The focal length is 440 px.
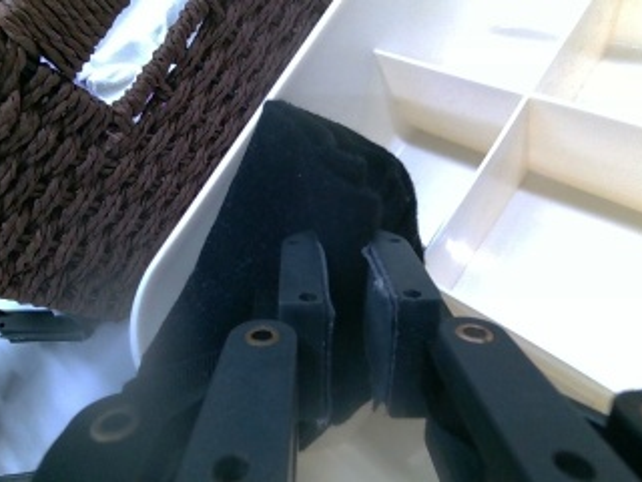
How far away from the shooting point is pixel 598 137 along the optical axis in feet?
0.420

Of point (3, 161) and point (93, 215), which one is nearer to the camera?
point (3, 161)

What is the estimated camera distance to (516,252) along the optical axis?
0.528 ft

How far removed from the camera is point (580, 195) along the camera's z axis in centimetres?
15.8

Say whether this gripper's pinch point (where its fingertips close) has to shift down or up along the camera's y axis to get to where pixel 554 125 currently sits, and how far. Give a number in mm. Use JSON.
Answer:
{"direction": "up", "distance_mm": 43}

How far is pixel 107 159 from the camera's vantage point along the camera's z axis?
17.6 centimetres

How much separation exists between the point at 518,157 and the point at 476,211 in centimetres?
2.6

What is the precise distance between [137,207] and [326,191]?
12.7 centimetres

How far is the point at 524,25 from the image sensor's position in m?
0.184

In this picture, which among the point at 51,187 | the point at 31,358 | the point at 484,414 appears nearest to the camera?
the point at 484,414

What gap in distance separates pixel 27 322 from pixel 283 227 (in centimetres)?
18.6

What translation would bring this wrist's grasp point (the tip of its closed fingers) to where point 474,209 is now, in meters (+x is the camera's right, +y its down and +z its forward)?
(0.045, -0.018, 0.028)

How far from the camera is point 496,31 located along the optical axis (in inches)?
7.49

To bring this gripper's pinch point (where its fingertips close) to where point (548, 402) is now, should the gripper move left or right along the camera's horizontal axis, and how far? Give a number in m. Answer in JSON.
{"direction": "right", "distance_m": 0.025}

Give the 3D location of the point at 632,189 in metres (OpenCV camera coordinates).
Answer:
(0.098, -0.016, 0.141)

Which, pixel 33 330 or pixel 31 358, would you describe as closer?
pixel 33 330

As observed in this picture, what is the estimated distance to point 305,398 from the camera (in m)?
0.076

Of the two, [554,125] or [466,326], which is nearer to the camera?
[466,326]

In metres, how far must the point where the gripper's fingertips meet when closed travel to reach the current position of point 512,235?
0.084

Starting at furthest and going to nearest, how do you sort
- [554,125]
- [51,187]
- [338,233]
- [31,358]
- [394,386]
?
1. [31,358]
2. [51,187]
3. [554,125]
4. [338,233]
5. [394,386]

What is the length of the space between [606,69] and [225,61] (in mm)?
156

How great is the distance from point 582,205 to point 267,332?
5.31 inches

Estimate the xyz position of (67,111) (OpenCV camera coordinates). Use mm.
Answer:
(-93, -47, 155)

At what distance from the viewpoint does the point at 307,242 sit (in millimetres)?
98

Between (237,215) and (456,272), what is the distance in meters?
0.090

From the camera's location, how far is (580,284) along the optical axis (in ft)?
0.491

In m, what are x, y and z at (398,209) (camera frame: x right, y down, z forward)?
(0.020, -0.008, 0.114)
